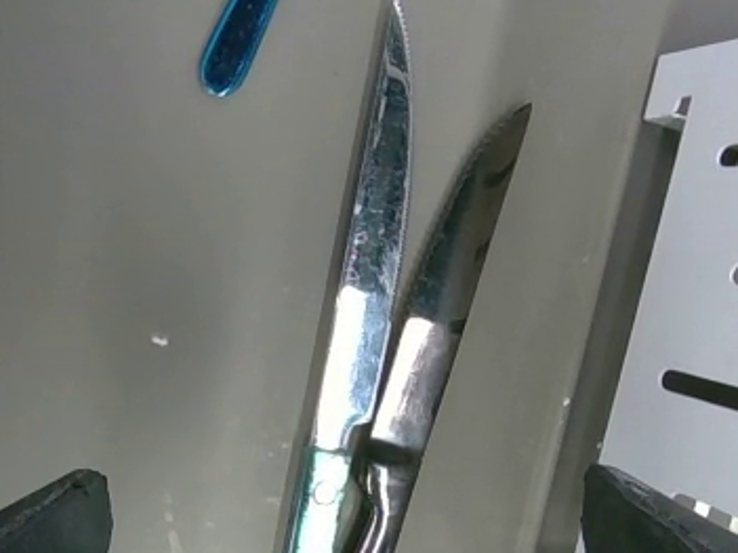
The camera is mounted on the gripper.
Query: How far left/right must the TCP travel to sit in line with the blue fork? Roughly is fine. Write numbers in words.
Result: Three centimetres left
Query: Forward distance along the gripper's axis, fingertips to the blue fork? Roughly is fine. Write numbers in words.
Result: Eleven centimetres
